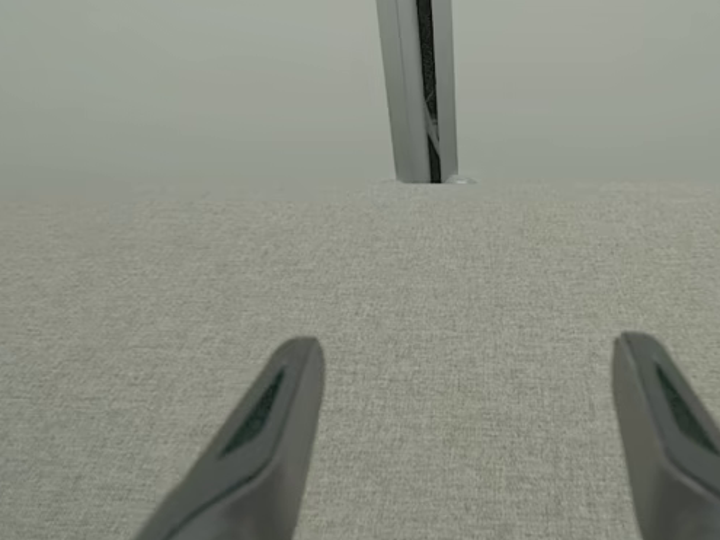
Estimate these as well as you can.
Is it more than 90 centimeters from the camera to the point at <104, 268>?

no

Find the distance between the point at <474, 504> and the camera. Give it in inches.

~8.3 inches

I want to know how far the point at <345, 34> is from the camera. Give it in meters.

~0.680 meters

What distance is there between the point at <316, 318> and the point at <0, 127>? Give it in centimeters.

~62.0 centimeters

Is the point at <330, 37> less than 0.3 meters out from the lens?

no

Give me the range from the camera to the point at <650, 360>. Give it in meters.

~0.092 meters

